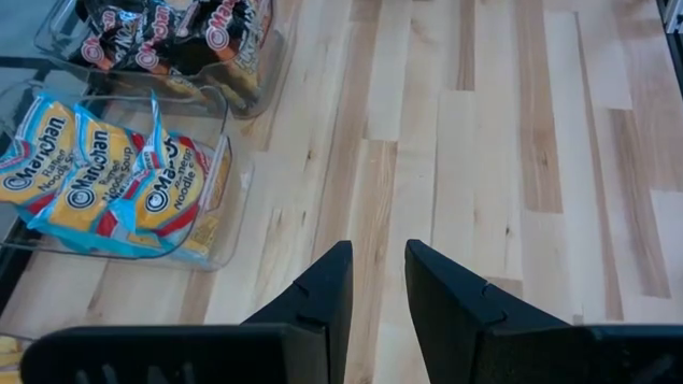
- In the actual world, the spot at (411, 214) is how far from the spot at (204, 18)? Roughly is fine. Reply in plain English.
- Straight-line distance, the spot at (411, 214) to the spot at (204, 18): 13 inches.
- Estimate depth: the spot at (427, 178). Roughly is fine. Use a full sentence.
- The spot at (427, 178) appears at a camera distance of 15 inches.
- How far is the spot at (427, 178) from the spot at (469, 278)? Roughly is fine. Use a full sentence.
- The segment joining the spot at (427, 178) and the spot at (469, 278) has a length of 13 inches.
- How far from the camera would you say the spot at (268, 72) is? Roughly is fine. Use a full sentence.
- In this image, the depth of the spot at (268, 72) is roughly 18 inches.
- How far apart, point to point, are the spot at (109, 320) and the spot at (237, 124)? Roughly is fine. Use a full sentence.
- In the real scene, the spot at (109, 320) and the spot at (237, 124) are separated by 10 inches, point to point.
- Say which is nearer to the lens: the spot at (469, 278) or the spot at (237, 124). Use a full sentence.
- Measured from the camera, the closer of the spot at (469, 278) and the spot at (237, 124) is the spot at (469, 278).
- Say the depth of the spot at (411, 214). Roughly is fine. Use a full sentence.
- Looking through the camera, the spot at (411, 214) is about 15 inches away.
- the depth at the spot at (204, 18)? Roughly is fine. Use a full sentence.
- The distance between the lens and the spot at (204, 18) is 16 inches.
